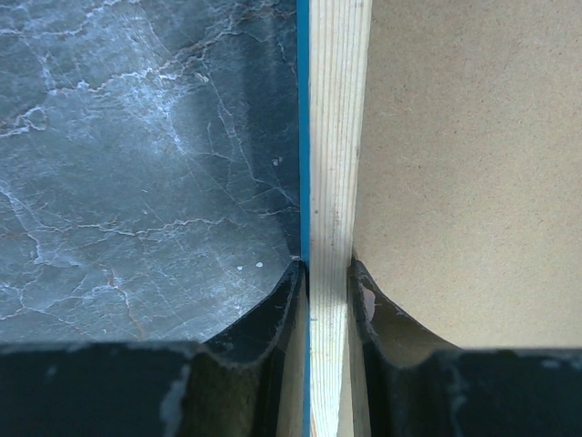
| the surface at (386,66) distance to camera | 11 centimetres |
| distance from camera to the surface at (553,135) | 12 centimetres |
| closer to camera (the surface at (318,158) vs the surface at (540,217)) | The surface at (318,158) |
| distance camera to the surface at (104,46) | 10 centimetres |
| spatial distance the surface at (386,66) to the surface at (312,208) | 5 centimetres |
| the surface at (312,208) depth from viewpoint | 12 centimetres |
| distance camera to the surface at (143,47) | 10 centimetres |
